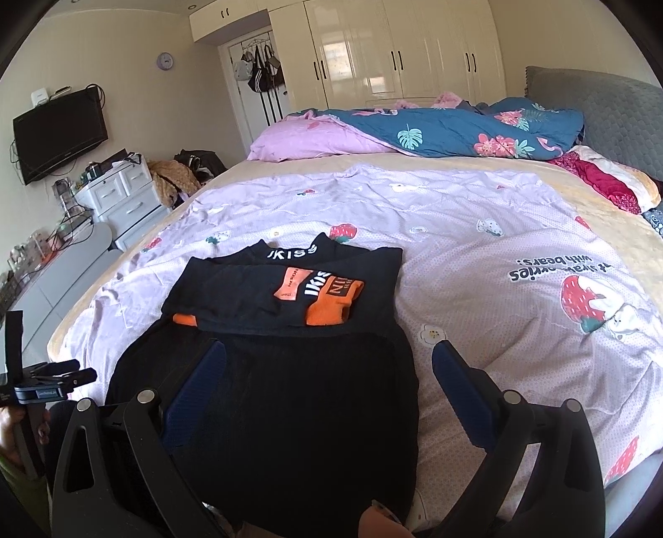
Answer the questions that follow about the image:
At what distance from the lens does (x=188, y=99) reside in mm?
2026

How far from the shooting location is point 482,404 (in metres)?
0.062

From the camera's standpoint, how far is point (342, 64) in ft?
6.535

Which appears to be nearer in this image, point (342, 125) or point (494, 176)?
point (494, 176)

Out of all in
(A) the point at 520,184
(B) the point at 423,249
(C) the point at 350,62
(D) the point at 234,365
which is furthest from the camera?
(C) the point at 350,62

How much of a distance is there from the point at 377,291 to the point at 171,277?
436 mm

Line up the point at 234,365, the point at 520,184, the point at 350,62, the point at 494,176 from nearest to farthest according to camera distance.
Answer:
the point at 234,365, the point at 520,184, the point at 494,176, the point at 350,62

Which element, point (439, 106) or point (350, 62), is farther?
point (350, 62)

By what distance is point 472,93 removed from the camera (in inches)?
75.59

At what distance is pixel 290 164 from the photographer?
46.42 inches

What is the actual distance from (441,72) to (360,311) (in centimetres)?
279.5

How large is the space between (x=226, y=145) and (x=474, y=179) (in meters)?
3.130

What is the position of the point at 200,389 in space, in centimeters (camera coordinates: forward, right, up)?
(7.9, -4.9, -4.5)

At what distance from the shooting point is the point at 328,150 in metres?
1.167

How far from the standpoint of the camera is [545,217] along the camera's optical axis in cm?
40.6

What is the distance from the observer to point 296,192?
71.7 cm

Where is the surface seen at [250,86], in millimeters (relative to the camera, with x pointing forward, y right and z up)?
(2645, -1066, 2432)

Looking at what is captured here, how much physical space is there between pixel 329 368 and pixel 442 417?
0.412 feet

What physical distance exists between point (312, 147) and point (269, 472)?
1.285 m

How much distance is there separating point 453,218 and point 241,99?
11.684 feet

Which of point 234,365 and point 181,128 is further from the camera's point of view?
point 181,128

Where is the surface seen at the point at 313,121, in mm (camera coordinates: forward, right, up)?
(1218, -97, 797)

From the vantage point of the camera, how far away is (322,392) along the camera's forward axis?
227 mm
